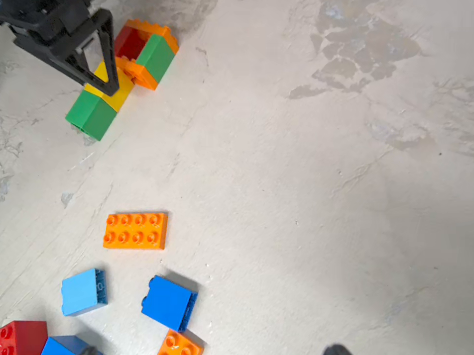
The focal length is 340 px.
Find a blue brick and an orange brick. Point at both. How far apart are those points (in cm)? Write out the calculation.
Blue brick: pixel (169, 301), depth ≈ 28.7 cm
Orange brick: pixel (179, 354), depth ≈ 27.2 cm
Offset across the image ≈ 3.7 cm
Depth offset = 28.7 − 27.2 = 1.5 cm
Total distance = √(offset across the image² + depth offset²) = √(3.7² + 1.5²) = 4.0 cm
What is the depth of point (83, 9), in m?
0.306
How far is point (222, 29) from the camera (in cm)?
39.1
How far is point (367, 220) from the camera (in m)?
0.268
